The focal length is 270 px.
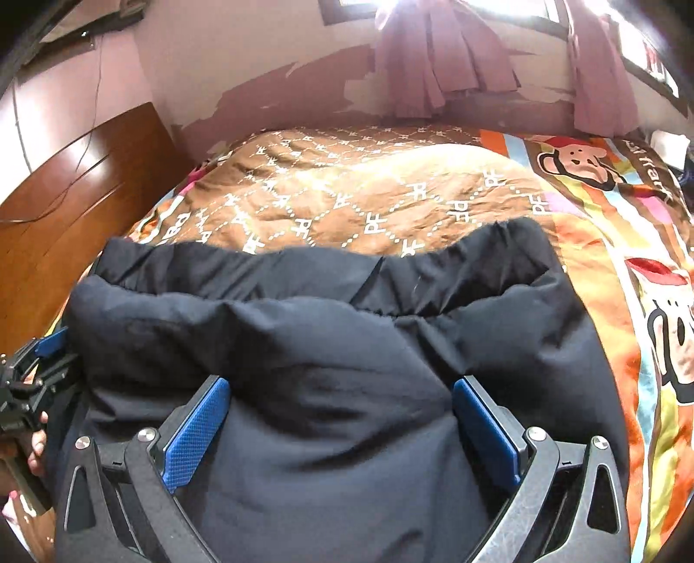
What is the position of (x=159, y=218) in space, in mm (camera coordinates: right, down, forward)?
(-516, -234, 595)

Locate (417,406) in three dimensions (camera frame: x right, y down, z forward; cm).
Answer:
(3.2, 4.6, 10.6)

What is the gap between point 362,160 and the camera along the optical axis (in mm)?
483

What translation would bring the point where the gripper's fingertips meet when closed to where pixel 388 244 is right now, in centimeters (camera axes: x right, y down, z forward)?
(5.2, -10.3, 17.3)

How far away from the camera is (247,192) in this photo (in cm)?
44.2

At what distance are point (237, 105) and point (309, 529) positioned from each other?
1256 millimetres

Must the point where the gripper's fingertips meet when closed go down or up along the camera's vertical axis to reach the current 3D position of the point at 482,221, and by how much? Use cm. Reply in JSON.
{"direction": "up", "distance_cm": 12.6}

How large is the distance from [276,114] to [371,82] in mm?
400

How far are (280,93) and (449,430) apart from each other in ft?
3.721

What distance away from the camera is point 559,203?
0.228 metres

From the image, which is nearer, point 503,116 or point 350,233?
point 350,233

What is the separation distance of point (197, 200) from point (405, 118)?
2.293ft

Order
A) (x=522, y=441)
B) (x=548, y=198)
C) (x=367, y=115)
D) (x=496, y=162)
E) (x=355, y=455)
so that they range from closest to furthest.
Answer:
(x=522, y=441) → (x=355, y=455) → (x=548, y=198) → (x=496, y=162) → (x=367, y=115)

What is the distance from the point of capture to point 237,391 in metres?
0.116

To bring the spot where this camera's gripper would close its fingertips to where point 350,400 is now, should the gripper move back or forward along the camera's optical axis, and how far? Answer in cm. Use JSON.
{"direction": "back", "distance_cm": 2.5}

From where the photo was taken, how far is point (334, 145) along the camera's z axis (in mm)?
636

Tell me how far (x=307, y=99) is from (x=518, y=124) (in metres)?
0.776

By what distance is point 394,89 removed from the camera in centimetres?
64.6

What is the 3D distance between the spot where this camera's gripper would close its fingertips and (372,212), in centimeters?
25.7

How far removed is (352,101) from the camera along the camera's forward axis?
2.516ft

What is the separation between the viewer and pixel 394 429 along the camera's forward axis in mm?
101

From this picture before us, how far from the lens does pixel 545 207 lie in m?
0.230

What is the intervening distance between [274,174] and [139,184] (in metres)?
0.756

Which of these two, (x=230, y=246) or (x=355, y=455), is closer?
(x=355, y=455)

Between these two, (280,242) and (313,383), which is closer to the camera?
(313,383)

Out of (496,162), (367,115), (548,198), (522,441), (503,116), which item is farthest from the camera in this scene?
(367,115)

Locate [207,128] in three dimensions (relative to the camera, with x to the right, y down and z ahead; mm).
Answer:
(-623, -795, 918)
